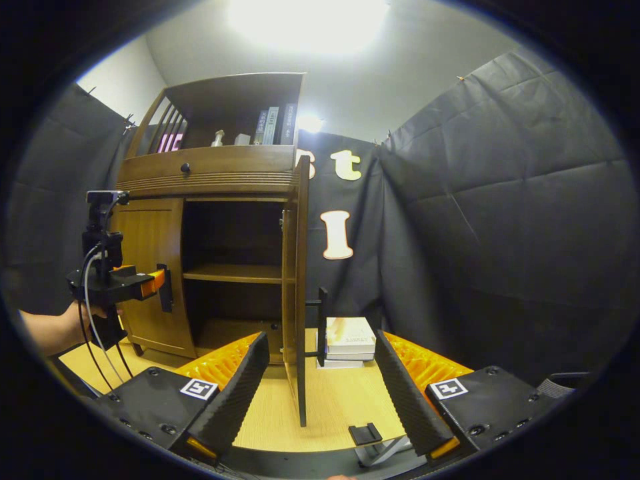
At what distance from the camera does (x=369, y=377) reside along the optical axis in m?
0.58

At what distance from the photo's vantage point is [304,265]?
238 mm

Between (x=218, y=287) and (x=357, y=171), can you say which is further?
(x=357, y=171)

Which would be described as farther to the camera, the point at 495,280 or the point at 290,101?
the point at 290,101

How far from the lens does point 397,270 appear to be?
1.09m

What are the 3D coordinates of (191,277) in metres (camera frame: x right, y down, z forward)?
(-0.332, 0.106, 0.477)

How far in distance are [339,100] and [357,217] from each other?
118.2 cm

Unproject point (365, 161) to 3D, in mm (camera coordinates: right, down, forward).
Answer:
(332, -661, 1477)

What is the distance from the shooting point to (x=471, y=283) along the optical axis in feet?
1.95

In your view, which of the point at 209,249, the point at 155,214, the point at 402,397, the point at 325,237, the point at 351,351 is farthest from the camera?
the point at 325,237

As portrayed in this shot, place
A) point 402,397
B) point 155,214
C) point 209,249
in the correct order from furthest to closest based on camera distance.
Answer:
1. point 209,249
2. point 155,214
3. point 402,397

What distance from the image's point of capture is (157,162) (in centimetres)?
45.3

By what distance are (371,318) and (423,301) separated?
503mm

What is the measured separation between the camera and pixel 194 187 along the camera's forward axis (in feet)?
1.55

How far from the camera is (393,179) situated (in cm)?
122.0

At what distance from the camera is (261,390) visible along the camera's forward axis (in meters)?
0.50

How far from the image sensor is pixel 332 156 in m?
1.43

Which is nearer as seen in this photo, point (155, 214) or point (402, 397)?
point (402, 397)

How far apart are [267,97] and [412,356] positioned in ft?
3.24

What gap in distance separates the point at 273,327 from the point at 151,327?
19.22 inches

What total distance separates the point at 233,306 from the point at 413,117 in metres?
1.45

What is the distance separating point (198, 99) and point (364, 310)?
5.335 ft

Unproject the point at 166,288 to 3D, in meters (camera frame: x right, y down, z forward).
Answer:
(-0.388, 0.135, 0.428)
